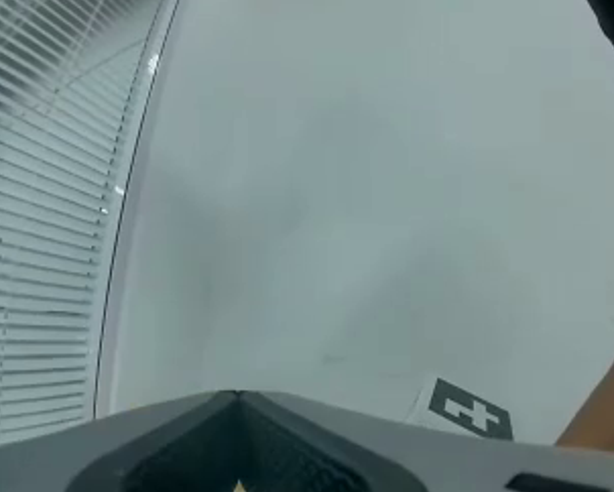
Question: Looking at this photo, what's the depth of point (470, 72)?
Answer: 0.650 m

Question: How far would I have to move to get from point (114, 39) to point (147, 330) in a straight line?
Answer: 0.575 m

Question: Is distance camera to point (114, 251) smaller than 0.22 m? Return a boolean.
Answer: False

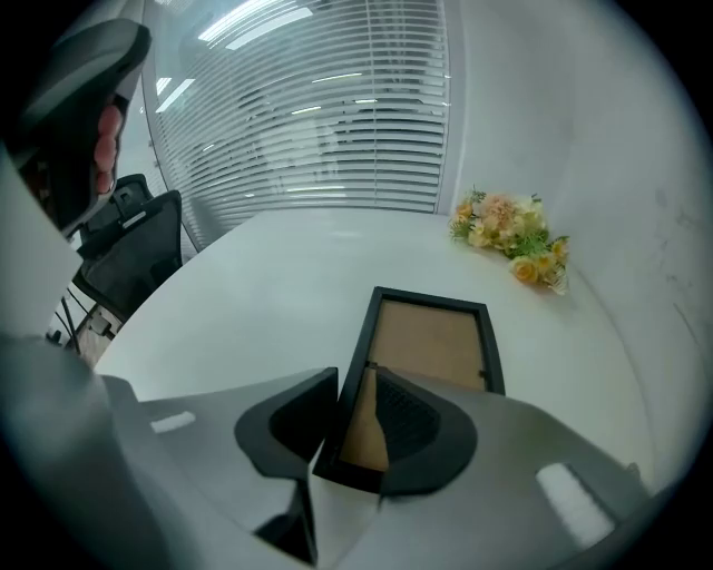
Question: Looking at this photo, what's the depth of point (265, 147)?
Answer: 0.353 m

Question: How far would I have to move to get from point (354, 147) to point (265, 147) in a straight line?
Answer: 0.252 m

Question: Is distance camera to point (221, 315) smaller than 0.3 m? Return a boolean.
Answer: True

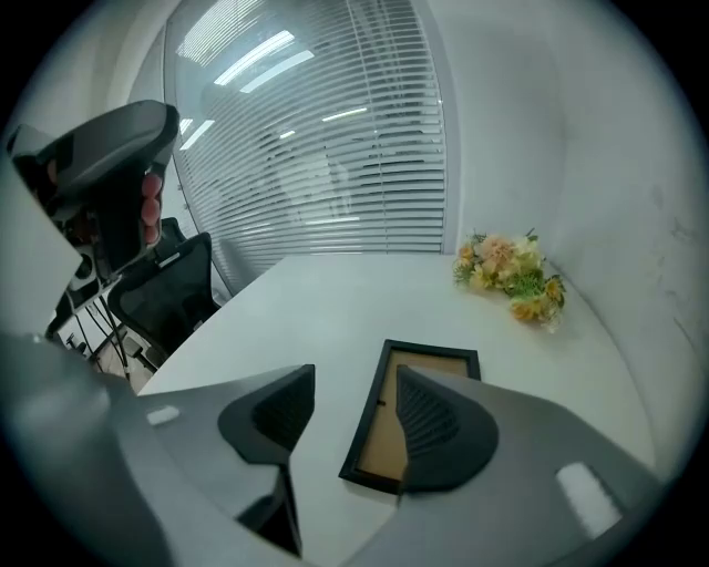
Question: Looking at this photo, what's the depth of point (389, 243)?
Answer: 0.455 m

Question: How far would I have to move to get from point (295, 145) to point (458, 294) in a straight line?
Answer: 0.540 m

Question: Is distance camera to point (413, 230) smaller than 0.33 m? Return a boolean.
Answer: False

